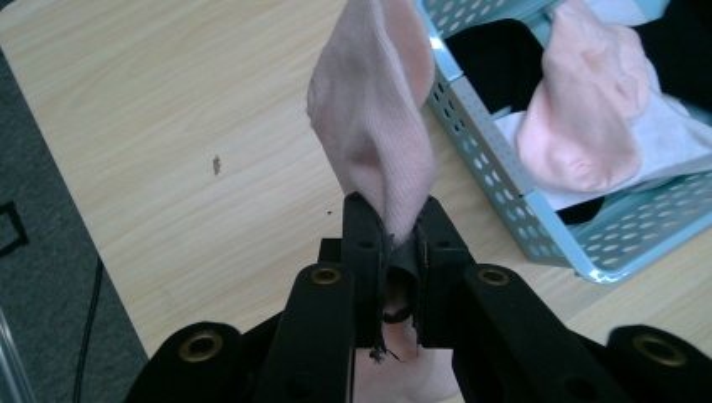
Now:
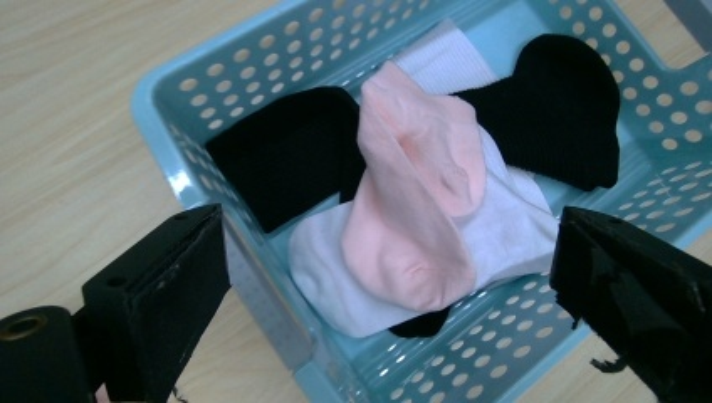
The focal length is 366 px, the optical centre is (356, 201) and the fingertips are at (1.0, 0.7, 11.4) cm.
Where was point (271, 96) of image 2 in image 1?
[463, 25]
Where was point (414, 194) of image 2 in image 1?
[591, 97]
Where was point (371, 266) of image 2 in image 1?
[541, 160]
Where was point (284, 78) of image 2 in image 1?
[478, 9]
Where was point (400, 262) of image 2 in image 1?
[566, 158]
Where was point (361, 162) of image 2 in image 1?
[538, 77]
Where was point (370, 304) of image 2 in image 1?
[542, 187]
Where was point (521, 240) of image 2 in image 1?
[674, 146]
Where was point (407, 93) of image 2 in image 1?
[588, 18]
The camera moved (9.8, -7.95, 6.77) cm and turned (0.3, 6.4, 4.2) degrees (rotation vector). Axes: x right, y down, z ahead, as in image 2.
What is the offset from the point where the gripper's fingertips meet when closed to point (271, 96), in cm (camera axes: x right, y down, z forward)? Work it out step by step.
In image 1: (463, 25)
Lens distortion: small
Without the rotation = (463, 25) rotated by (-0.3, -6.4, -4.2) degrees = (407, 26)
Parallax in x = 407 - 271 = 136 px
Pixels from centre = 407 - 356 = 51 px
Depth = (focal length * move right - pixels from centre * move ahead) / parallax = (366 * 9.8 - 51 * 6.77) / 136 = (3586.8 - 345.27) / 136 = 3241.53 / 136 = 23.8 cm
Right of the camera = (x - centre x) * depth / focal length = (271 - 356) * 23.8 / 366 = -5.5 cm
Down from the camera = (y - centre y) * depth / focal length = (96 - 201) * 23.8 / 366 = -6.8 cm
From the fingertips = (right, down, depth) - fingertips = (-5.5, -6.8, 23.8) - (1.0, 0.7, 11.4) = (-6.5, -7.5, 12.4) cm
Between the fingers? no
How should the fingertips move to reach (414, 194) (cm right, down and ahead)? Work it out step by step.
In image 1: (591, 97)
Lens distortion: small
Without the rotation = (591, 97) rotated by (-0.3, -6.4, -4.2) degrees = (529, 91)
Parallax in x = 529 - 414 = 115 px
Pixels from centre = 529 - 356 = 173 px
Depth = (focal length * move right - pixels from centre * move ahead) / parallax = (366 * 9.8 - 173 * 6.77) / 115 = (3586.8 - 1171.21) / 115 = 2415.59 / 115 = 21.0 cm
Right of the camera = (x - centre x) * depth / focal length = (414 - 356) * 21.0 / 366 = 3.3 cm
Down from the camera = (y - centre y) * depth / focal length = (194 - 201) * 21.0 / 366 = -0.4 cm
From the fingertips = (right, down, depth) - fingertips = (3.3, -0.4, 21.0) - (1.0, 0.7, 11.4) = (2.3, -1.1, 9.6) cm
Between the fingers? no
